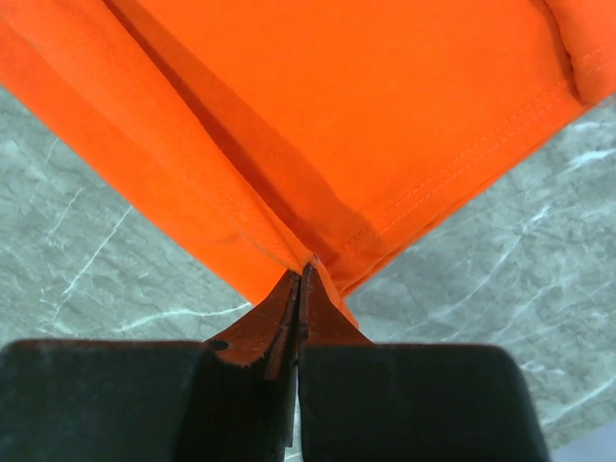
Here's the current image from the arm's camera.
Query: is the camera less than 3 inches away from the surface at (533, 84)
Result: no
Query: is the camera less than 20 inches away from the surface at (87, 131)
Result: yes
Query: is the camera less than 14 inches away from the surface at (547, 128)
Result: yes
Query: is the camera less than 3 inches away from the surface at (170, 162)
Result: no
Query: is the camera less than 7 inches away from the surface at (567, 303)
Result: no
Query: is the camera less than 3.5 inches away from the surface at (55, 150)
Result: no
